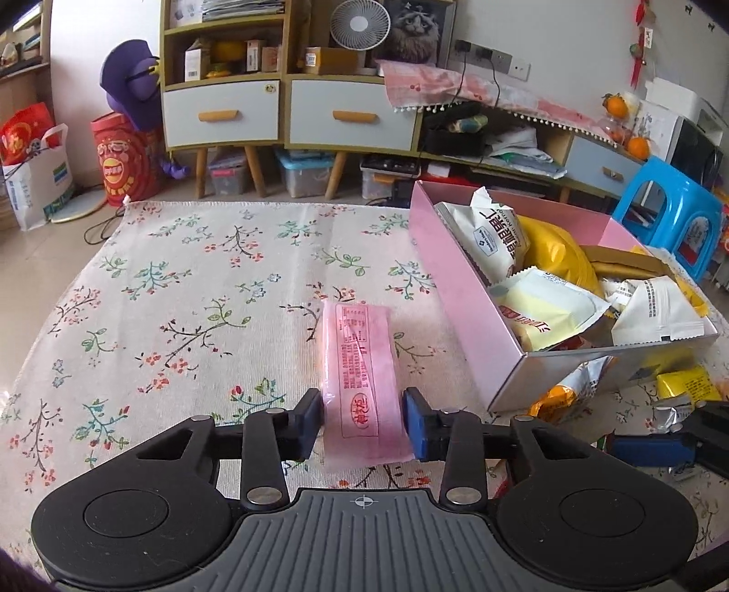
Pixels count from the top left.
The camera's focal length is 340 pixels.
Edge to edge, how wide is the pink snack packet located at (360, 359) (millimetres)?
32

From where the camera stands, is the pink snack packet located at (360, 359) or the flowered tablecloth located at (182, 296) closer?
pink snack packet

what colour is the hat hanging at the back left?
Purple

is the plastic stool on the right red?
No, it's blue.

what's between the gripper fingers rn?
A pink wrapped packet

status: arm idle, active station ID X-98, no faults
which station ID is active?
X-98

